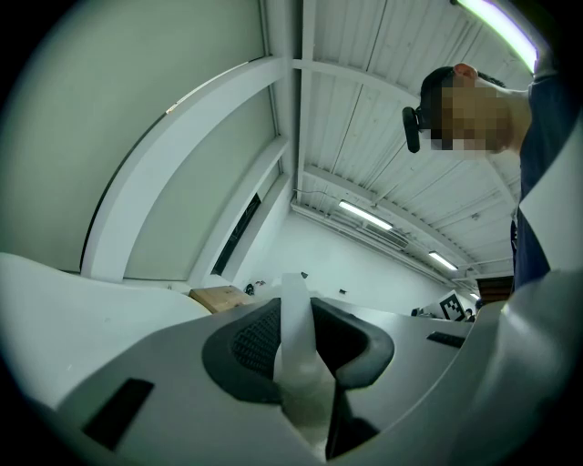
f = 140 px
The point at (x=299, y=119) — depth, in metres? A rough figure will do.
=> 1.50 metres
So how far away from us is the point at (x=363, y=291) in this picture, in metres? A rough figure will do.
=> 3.37 metres
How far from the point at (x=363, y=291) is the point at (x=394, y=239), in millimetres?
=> 1635 millimetres
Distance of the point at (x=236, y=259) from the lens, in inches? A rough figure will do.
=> 82 inches
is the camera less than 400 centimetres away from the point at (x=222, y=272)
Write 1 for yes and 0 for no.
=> 1
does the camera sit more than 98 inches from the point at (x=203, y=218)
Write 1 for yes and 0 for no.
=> 0
